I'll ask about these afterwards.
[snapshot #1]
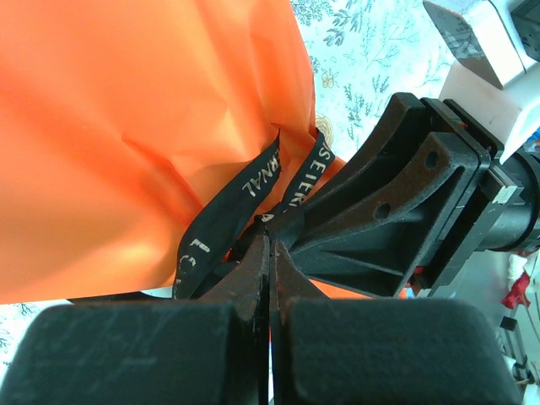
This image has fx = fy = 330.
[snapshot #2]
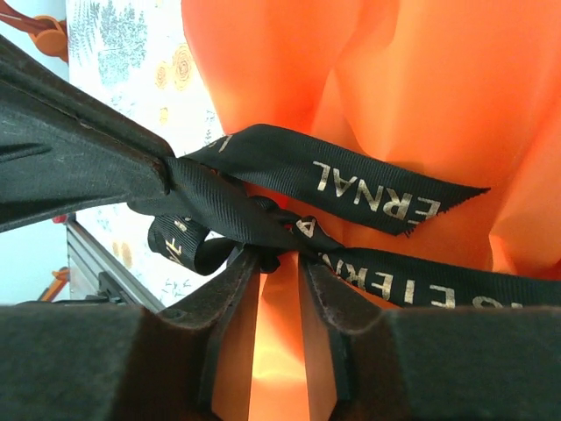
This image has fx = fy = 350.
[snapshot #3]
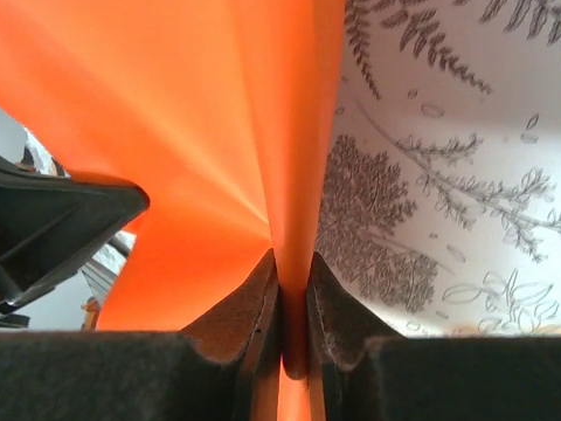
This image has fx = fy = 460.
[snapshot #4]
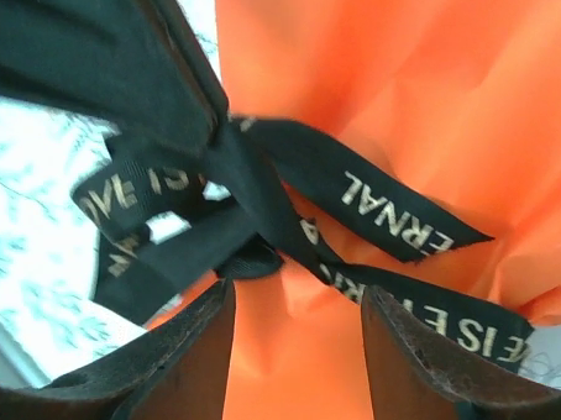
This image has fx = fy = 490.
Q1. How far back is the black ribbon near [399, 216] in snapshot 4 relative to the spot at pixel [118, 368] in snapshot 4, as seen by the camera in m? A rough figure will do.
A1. 0.09 m

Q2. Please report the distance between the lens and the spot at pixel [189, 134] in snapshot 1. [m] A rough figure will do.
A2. 0.18 m

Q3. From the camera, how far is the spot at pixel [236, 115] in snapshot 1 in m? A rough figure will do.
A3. 0.19 m

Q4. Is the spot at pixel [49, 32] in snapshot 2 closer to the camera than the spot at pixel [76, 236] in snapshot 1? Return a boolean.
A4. False

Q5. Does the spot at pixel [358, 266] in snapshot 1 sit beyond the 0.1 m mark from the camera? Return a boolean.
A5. True

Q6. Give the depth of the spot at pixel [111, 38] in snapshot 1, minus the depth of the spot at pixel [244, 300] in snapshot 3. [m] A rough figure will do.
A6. 0.05 m

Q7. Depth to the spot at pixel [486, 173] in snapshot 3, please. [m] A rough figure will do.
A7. 0.15 m

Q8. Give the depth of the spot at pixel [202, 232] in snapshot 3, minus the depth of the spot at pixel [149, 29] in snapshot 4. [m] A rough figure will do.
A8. 0.11 m

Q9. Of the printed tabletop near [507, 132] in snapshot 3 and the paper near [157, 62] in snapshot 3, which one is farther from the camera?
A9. The paper

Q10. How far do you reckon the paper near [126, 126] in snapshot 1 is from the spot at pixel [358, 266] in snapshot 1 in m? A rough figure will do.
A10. 0.15 m

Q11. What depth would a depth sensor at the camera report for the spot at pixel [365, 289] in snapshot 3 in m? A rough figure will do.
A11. 0.24 m

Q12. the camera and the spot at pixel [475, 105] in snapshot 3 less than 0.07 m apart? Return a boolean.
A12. False

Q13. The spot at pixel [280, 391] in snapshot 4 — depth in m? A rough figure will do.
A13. 0.17 m

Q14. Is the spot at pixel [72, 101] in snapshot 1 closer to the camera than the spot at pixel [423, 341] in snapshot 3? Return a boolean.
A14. False

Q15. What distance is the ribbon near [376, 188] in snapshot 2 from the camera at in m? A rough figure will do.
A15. 0.12 m

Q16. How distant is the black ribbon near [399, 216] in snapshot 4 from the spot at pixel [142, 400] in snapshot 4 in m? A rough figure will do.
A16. 0.13 m

